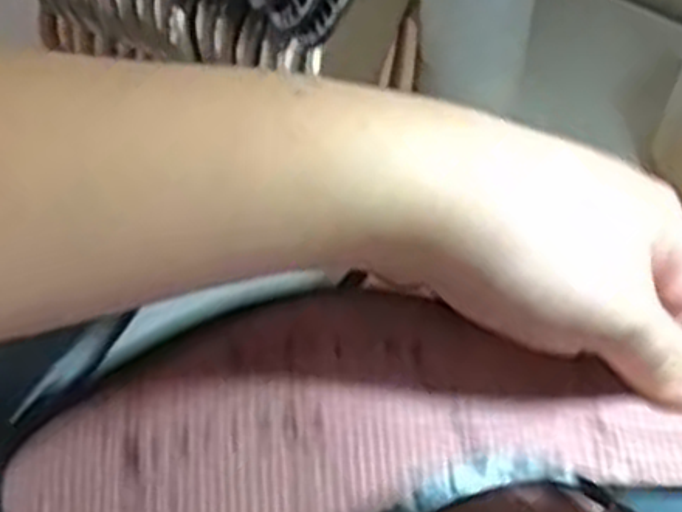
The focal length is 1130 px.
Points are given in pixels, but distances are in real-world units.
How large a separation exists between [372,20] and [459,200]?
1.022 feet

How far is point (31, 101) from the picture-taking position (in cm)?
23.6

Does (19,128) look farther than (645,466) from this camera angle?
No

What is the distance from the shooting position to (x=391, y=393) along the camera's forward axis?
30.0 cm

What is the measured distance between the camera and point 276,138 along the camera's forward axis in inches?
9.83

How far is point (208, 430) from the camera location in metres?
0.296

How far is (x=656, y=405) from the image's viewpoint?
0.318m

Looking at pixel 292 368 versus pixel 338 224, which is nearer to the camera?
pixel 338 224

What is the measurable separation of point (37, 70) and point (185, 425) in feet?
0.334

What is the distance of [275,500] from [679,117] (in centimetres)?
35.4

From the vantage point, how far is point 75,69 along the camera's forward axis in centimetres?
25.1

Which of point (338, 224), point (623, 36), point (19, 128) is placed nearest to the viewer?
point (19, 128)

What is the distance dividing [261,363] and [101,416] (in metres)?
0.045

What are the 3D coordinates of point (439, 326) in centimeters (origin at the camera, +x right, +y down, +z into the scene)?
(2.7, 1.9, 31.1)

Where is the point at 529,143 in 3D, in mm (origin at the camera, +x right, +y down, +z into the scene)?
(48, -28, 285)

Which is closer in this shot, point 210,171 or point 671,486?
point 210,171

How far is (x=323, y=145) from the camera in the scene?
25.2 centimetres

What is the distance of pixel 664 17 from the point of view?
0.628m

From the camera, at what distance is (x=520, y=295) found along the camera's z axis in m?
0.273

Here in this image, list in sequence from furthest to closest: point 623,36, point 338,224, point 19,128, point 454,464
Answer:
point 623,36, point 454,464, point 338,224, point 19,128

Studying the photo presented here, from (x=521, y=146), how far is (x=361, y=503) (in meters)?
0.098

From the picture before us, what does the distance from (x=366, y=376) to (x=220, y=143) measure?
8.6 cm

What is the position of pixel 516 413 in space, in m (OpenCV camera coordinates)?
(0.048, 0.043, 0.306)
